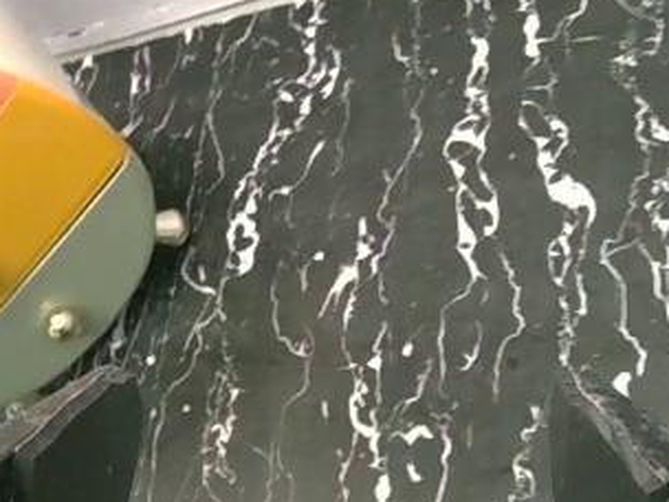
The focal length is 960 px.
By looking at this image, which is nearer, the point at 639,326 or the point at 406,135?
the point at 639,326

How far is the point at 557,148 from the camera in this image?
52.1 centimetres

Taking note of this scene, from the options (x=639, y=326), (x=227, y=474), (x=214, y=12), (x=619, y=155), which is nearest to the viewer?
(x=639, y=326)

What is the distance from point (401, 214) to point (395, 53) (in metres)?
0.114

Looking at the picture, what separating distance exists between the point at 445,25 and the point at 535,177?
0.428 feet

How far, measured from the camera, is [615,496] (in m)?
0.107

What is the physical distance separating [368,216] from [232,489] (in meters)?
0.179

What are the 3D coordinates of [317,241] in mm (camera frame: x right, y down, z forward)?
(-9, -6, 588)

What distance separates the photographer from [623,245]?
48.0cm

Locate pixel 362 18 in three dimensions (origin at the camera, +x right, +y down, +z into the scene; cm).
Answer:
(1.9, -15.3, 63.6)

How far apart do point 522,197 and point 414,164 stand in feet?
0.250

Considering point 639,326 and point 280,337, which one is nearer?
point 639,326

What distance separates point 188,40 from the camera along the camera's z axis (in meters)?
0.721

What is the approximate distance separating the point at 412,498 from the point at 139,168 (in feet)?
0.818

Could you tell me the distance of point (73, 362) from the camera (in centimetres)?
62.9

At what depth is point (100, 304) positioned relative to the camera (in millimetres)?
611

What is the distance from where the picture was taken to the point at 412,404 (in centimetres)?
51.4

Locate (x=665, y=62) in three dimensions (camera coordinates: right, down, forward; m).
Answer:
(0.178, -0.101, 0.504)

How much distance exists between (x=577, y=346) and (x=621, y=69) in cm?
15.8

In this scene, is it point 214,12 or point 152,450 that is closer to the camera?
point 152,450

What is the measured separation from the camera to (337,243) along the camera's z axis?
0.579 m

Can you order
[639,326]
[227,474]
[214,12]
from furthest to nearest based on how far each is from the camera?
[214,12]
[227,474]
[639,326]

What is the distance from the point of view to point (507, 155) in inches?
21.13
